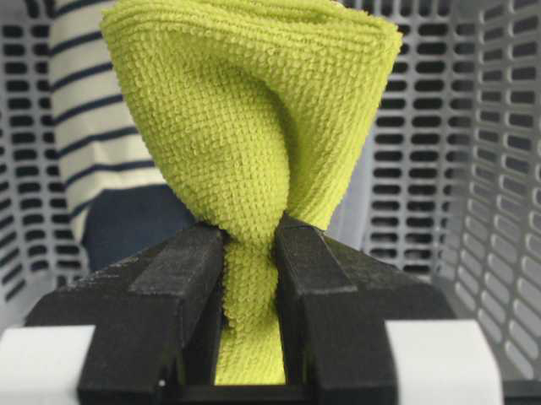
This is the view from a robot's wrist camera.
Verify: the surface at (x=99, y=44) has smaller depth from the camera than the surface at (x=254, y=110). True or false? false
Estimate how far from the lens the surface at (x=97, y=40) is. The camera is 279 mm from the surface at (x=97, y=40).
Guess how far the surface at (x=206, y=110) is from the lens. I'd say 130 mm.
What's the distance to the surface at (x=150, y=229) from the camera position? Estimated at 296 mm.
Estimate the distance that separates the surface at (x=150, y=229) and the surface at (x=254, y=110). 178 mm or so.
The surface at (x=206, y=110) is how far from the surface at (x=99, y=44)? Close to 175 mm.
